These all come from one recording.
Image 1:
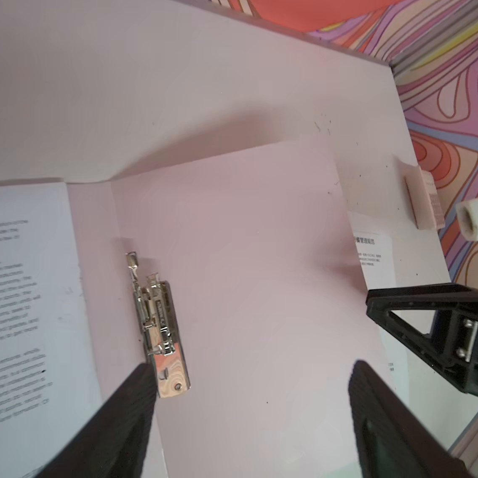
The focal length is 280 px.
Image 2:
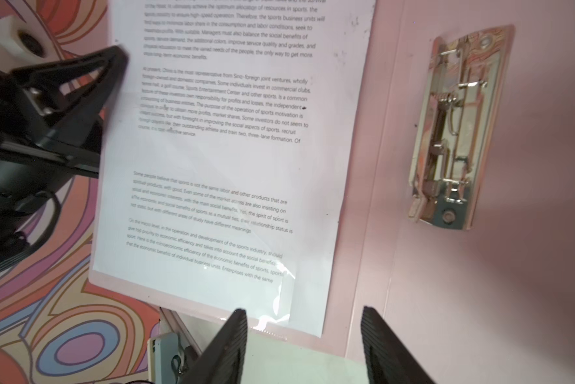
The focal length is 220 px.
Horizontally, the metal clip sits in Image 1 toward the left.
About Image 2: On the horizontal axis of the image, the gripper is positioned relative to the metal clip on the left.
